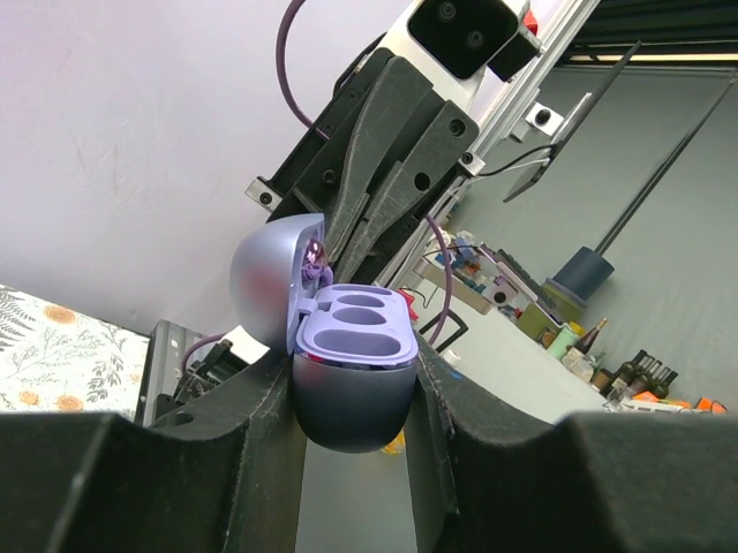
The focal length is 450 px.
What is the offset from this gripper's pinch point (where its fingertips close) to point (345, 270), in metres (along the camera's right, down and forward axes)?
(-0.004, -0.022, 0.016)

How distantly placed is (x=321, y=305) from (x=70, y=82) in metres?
0.635

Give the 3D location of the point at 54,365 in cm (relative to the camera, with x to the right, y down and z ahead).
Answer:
(-36.3, 10.1, 53.2)

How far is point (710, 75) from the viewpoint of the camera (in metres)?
2.756

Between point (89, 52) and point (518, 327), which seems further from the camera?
point (518, 327)

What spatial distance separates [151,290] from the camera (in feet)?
2.374

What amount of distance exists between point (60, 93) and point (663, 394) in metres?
2.481

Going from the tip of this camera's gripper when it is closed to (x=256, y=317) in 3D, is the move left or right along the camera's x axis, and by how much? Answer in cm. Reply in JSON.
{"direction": "left", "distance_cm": 2.0}

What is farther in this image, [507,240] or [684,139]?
[507,240]

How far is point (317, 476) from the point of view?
650mm

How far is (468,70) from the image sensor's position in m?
0.223

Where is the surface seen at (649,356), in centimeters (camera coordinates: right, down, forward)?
(141.4, 37.0, 218.4)

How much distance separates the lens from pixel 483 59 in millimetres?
217

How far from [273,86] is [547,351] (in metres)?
2.255

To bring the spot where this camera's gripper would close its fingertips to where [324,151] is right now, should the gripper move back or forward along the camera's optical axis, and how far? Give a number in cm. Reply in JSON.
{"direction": "forward", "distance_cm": 5.8}

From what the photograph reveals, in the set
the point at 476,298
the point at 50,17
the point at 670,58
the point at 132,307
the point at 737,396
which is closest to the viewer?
the point at 50,17

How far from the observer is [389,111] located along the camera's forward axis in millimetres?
195

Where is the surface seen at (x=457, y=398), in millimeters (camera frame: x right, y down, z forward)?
(19, 22, 86)

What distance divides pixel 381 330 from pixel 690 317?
2673 mm

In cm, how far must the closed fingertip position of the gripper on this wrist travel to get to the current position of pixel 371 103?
10.3

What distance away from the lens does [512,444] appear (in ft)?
0.142

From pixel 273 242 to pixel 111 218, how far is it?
66.0cm

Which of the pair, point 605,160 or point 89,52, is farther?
point 605,160

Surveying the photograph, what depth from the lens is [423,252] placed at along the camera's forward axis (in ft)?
2.666

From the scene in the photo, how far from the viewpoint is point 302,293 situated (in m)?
0.110

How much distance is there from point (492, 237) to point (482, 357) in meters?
1.035

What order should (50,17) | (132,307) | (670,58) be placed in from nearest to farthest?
1. (50,17)
2. (132,307)
3. (670,58)
